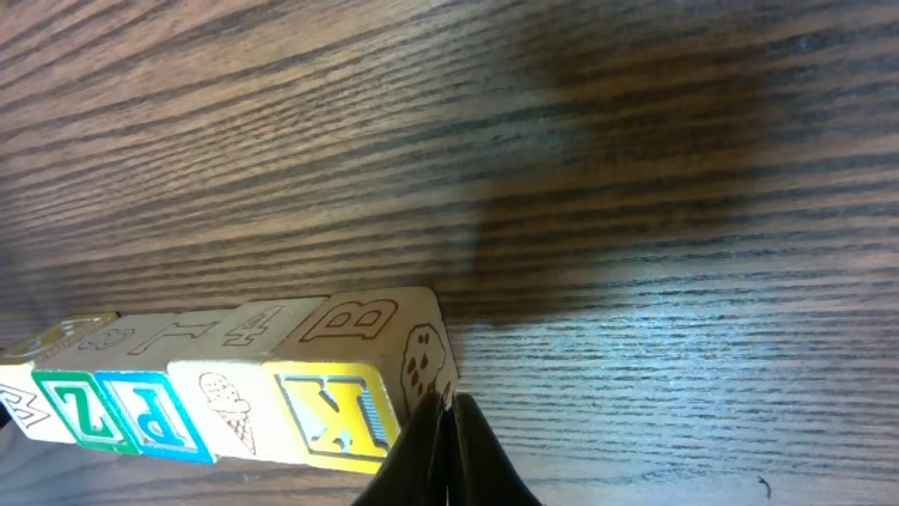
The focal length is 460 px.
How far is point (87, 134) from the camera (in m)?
0.125
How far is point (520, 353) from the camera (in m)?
0.109
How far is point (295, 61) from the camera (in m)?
0.096
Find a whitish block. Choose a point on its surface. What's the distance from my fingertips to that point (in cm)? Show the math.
Where the fingertips would meet: pixel (444, 418), depth ~ 9.5 cm
Whitish block: pixel (217, 374), depth ~ 10.0 cm
Ahead = object depth - fingertip depth = 10.0 - 9.5 = 0.5 cm
Right of the fingertips ~ -5.0 cm
Down from the fingertips ~ -0.8 cm
Straight-line distance = sqrt(ahead**2 + right**2 + down**2) = sqrt(0.5**2 + (-5.0)**2 + (-0.8)**2) = 5.1 cm
